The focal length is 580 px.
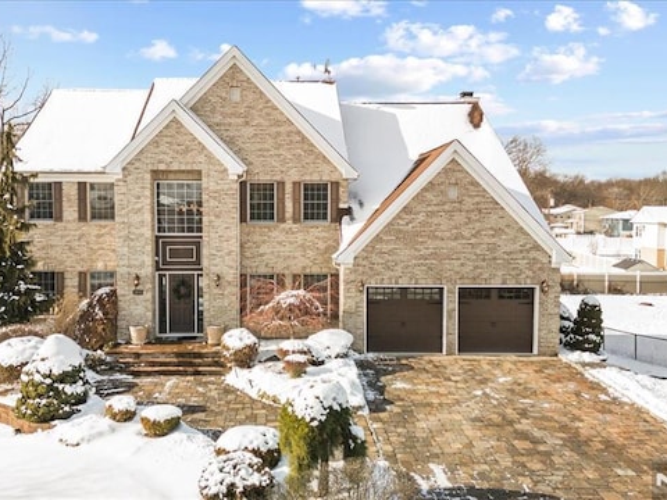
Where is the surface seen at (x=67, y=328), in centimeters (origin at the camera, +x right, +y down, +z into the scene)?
(-870, 257, 1833)

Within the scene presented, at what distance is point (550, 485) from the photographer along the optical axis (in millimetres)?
11079

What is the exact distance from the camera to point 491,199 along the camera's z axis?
19461 millimetres

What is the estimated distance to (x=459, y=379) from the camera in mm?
17422

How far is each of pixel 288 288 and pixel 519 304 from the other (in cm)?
809

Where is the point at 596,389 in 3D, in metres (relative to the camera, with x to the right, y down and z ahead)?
(7.45, 3.96, 16.88)

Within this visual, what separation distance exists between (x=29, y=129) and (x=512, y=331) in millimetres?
19532

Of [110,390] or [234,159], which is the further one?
[234,159]

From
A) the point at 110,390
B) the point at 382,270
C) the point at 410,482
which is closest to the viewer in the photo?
the point at 410,482

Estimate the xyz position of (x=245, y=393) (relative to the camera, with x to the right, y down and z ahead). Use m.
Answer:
(-2.50, 4.06, 16.17)

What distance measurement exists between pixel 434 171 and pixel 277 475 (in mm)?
11823

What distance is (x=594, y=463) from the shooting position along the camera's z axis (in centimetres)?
1208

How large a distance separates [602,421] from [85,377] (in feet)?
42.2

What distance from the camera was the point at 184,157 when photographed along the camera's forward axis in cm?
2007

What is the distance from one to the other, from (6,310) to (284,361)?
9.07 meters

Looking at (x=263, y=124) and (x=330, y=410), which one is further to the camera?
(x=263, y=124)

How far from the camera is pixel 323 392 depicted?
31.1 ft

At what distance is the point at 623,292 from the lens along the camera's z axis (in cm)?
4286

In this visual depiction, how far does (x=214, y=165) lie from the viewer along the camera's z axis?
20.2 meters

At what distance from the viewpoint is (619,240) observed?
7307cm

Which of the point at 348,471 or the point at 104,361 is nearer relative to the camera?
the point at 348,471

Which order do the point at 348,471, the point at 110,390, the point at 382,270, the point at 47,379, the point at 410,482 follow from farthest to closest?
the point at 382,270 > the point at 110,390 > the point at 47,379 > the point at 410,482 > the point at 348,471

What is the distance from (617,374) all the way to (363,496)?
1302 cm
